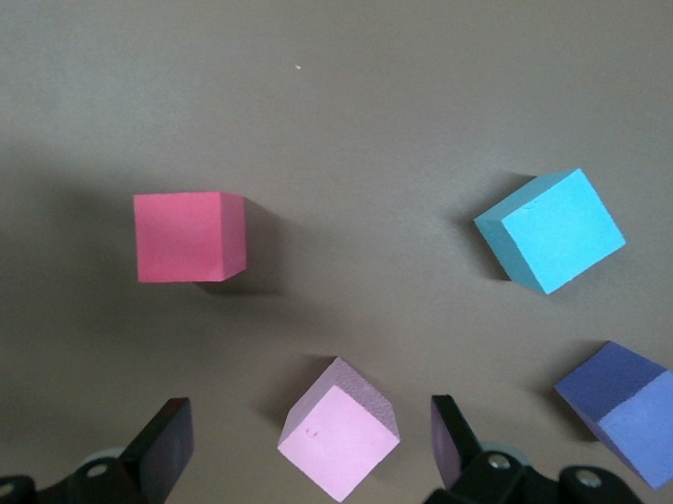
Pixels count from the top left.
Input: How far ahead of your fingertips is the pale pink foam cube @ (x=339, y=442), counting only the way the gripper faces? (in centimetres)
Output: 10.3 cm
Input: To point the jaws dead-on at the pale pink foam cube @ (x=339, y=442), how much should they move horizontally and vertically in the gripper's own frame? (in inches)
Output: 0.5 in right, 3.2 in down
